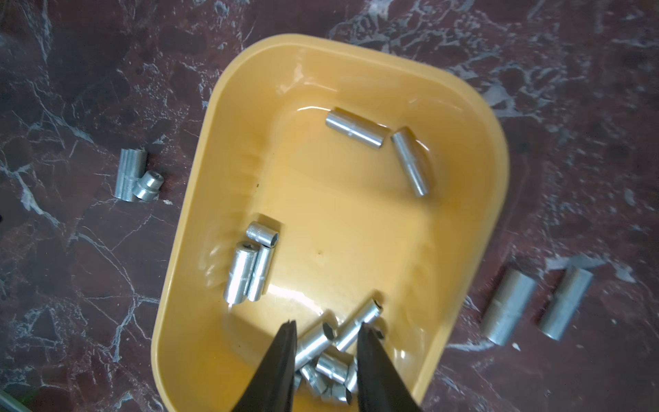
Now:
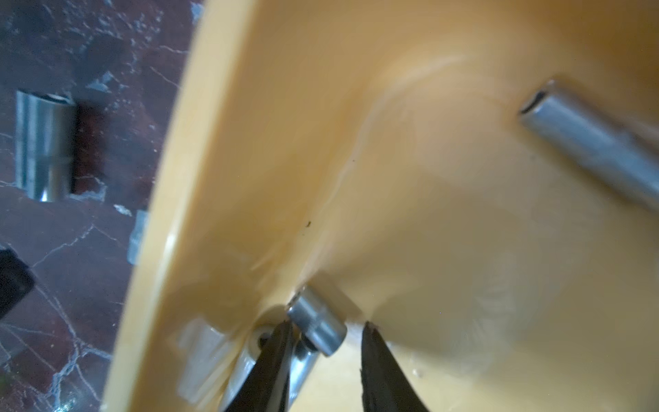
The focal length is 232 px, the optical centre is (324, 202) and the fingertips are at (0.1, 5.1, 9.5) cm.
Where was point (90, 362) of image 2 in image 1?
[142, 309]
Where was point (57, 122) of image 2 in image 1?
[138, 161]
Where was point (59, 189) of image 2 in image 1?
[135, 195]
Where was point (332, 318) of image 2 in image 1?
[267, 228]
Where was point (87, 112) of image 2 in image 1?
[152, 155]
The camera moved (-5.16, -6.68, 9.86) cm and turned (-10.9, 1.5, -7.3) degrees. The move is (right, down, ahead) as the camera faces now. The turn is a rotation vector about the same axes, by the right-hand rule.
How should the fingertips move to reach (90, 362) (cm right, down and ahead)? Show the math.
In image 1: (142, 309)
Lens distortion: small
Corrected for the turn = (142, 309) rotated by (10.9, -1.5, 7.3) degrees = (134, 238)
Shift in y = 238 - 362 = -124 px
Pixels from centre = 238 - 202 = 36 px
Depth = (focal length * move down - pixels from centre * move ahead) / shift = (232 * (-6.68) - 36 * 9.86) / (-124) = (-1549.76 - 354.96) / (-124) = -1904.72 / (-124) = 15.4 cm
Right of the camera ≈ -15.6 cm
Down from the camera ≈ 10.0 cm
From the fingertips = (right, down, depth) - fingertips = (-15.6, 10.0, 15.4) - (0.1, 5.1, 9.5) = (-15.7, 4.9, 5.9) cm
Is that point where the fingertips would close? no
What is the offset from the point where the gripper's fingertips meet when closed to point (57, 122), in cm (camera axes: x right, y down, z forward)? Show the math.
In image 1: (138, 161)
Lens distortion: small
Corrected for the turn = (138, 161) rotated by (10.9, -1.5, 7.3) degrees = (125, 85)
Shift in x = 125 - 57 = 68 px
Pixels from centre = 125 - 324 = -199 px
Depth = (focal length * move right - pixels from centre * move ahead) / shift = (232 * (-5.16) - (-199) * 9.86) / 68 = (-1197.12 - (-1962.14)) / 68 = 765.02 / 68 = 11.3 cm
Right of the camera ≈ -13.1 cm
Down from the camera ≈ -3.7 cm
From the fingertips = (right, down, depth) - fingertips = (-13.1, -3.7, 11.3) - (0.1, 5.1, 9.5) = (-13.2, -8.8, 1.8) cm
Is that point where the fingertips would close? no
